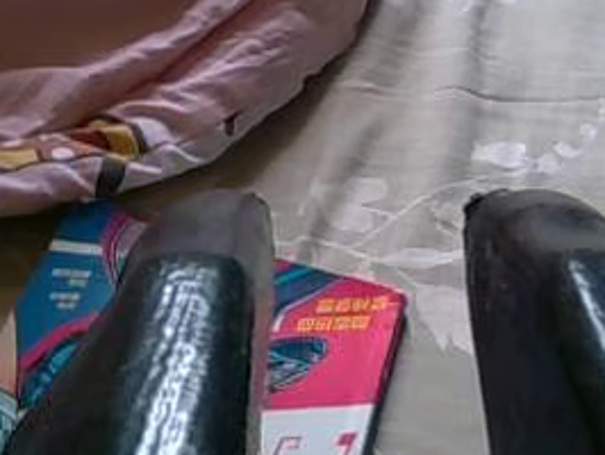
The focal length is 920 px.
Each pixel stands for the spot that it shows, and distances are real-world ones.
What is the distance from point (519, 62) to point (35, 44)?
24.6 cm

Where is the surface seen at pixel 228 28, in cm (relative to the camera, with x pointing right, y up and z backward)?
(-3.6, 9.5, -43.0)

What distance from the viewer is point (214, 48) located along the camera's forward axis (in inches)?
16.79

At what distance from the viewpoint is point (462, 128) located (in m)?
0.449

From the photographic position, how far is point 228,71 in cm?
42.5

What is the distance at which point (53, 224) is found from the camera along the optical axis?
1.320 ft

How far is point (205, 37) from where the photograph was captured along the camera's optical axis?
429 millimetres

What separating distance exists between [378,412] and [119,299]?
30.0cm

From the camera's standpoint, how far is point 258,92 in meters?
0.432

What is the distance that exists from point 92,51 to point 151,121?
48 mm

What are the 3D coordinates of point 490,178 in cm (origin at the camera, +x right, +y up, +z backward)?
(8.9, 2.4, -43.3)

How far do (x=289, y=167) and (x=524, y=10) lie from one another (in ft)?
0.564

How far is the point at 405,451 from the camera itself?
0.358m

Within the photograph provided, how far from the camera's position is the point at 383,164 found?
43.5 cm

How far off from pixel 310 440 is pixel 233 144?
153 mm

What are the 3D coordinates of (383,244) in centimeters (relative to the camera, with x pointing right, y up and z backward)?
(3.6, -0.7, -41.1)

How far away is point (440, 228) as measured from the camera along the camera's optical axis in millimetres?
416
